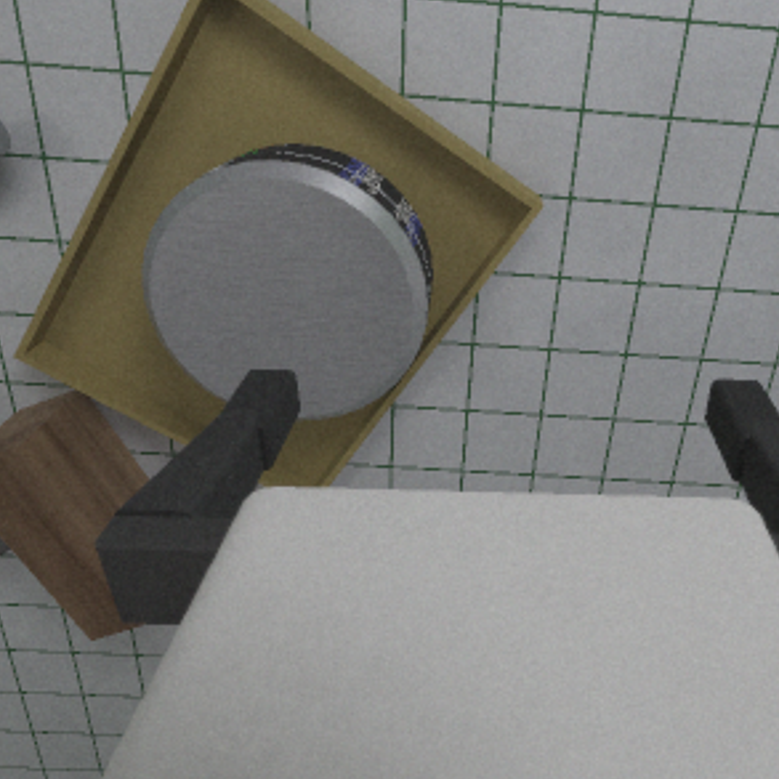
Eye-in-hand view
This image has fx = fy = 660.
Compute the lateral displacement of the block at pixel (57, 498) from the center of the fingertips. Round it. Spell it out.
fifteen centimetres left
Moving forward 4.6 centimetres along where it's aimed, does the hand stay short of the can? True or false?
true
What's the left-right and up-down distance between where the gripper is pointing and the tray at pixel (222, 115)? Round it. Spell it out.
nine centimetres left, then four centimetres up
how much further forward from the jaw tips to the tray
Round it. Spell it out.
ten centimetres
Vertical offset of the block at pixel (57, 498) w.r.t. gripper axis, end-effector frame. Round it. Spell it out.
eight centimetres down
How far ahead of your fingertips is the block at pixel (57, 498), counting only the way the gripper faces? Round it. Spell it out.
five centimetres
